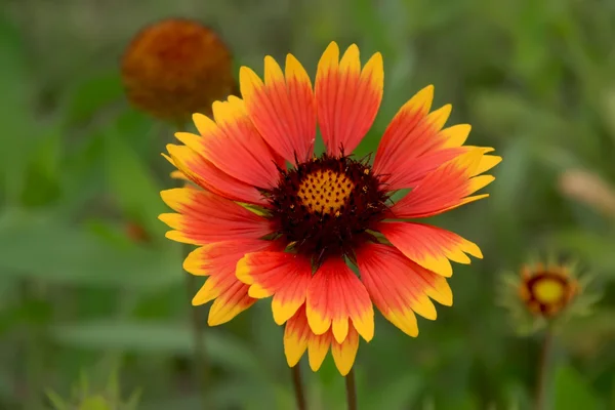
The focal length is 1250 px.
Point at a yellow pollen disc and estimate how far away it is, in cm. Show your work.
Position in the image: (325, 191)
Edge pixels: (297, 194), (354, 187)
Apparent span = sqrt((354 - 297)**2 + (194 - 187)**2) = 57 px
Real span ~ 1.1 cm
Distance = focal length * real span / apparent span = 1250 * 1.1 / 57 = 24.1 cm
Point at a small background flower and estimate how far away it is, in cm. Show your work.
Position in the image: (177, 69)
Edge pixels: (122, 70), (232, 69)
Apparent span = sqrt((232 - 122)**2 + (70 - 69)**2) = 110 px
Real span ~ 2.7 cm
Distance = focal length * real span / apparent span = 1250 * 2.7 / 110 = 30.7 cm
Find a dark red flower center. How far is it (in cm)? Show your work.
Position in the image: (327, 206)
Edge pixels: (273, 220), (382, 191)
Apparent span = sqrt((382 - 273)**2 + (220 - 191)**2) = 113 px
Real span ~ 2.3 cm
Distance = focal length * real span / apparent span = 1250 * 2.3 / 113 = 25.4 cm
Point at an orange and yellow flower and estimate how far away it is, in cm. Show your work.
Position in the image: (323, 203)
Edge pixels: (166, 191), (477, 246)
Apparent span = sqrt((477 - 166)**2 + (246 - 191)**2) = 316 px
Real span ~ 6.2 cm
Distance = focal length * real span / apparent span = 1250 * 6.2 / 316 = 24.5 cm
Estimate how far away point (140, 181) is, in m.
0.344
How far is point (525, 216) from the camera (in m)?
0.424
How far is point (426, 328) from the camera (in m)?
0.395
